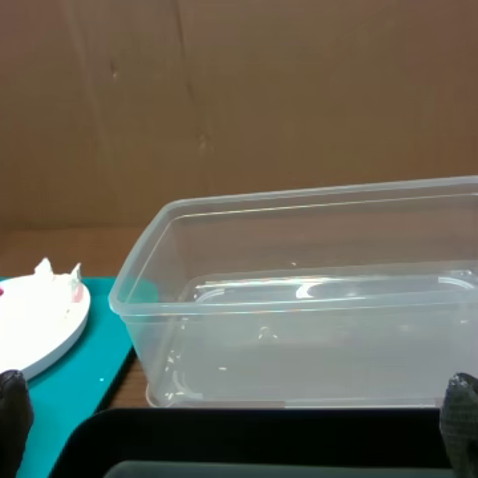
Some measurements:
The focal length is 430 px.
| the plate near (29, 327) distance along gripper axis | 0.28 meters |
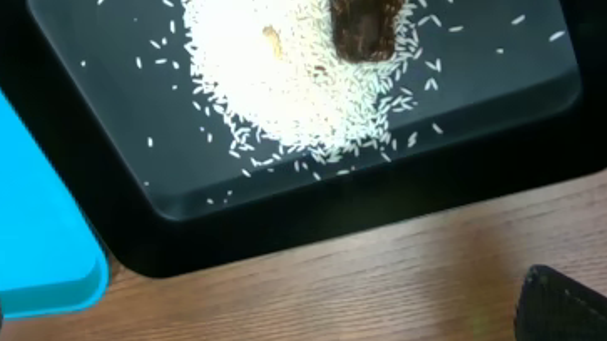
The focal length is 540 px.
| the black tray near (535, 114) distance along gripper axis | 0.17 meters |
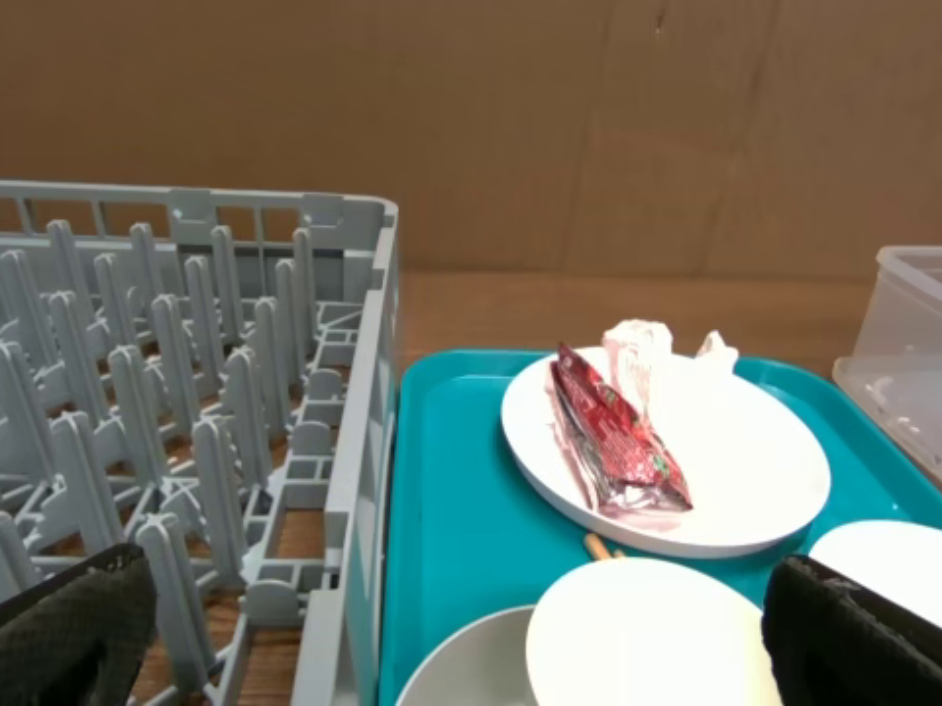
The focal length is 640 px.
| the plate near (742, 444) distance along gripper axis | 0.26 meters |
